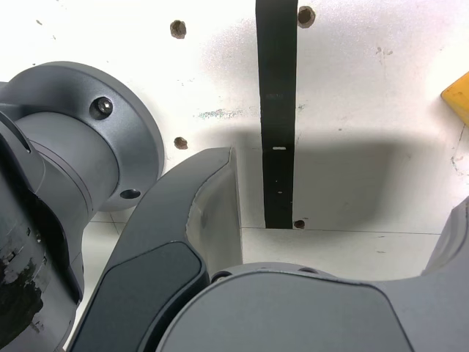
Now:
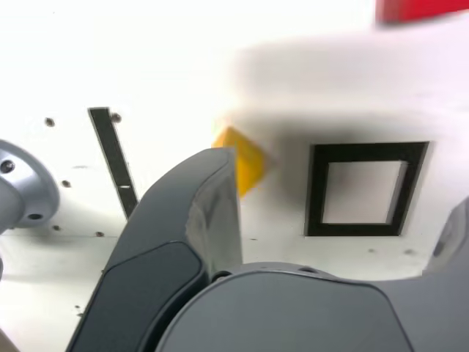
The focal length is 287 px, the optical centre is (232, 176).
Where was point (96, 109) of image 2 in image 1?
[271, 2]
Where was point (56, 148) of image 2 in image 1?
[177, 80]
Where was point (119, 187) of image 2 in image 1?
[268, 149]
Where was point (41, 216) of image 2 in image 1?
[137, 194]
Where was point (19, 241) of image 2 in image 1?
[91, 229]
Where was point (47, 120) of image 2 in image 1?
[176, 26]
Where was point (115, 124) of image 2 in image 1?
[299, 29]
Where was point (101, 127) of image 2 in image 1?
[266, 37]
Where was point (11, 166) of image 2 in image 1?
[106, 110]
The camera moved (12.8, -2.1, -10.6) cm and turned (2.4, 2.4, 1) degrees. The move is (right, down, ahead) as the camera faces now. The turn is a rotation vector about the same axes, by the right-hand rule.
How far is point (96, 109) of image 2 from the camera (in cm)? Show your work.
Same point in image 1: (271, 2)
Lens distortion: small
Corrected for the turn = (271, 2) rotated by (-2.4, -2.4, -1) degrees = (255, 18)
Shift in x = 255 - 96 = 159 px
Pixels from centre = 255 - 232 = 23 px
Depth = (focal length * move right - pixels from centre * move ahead) / shift = (287 * 12.8 - 23 * (-10.6)) / 159 = (3673.6 - (-243.8)) / 159 = 3917.4 / 159 = 24.6 cm
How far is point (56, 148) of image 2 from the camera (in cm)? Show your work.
Same point in image 1: (177, 80)
Lens distortion: small
Corrected for the turn = (177, 80) rotated by (-2.4, -2.4, -1) degrees = (164, 93)
Shift in x = 164 - 56 = 108 px
Pixels from centre = 164 - 232 = -68 px
Depth = (focal length * move right - pixels from centre * move ahead) / shift = (287 * 12.8 - (-68) * (-10.6)) / 108 = (3673.6 - 720.8) / 108 = 2952.8 / 108 = 27.3 cm
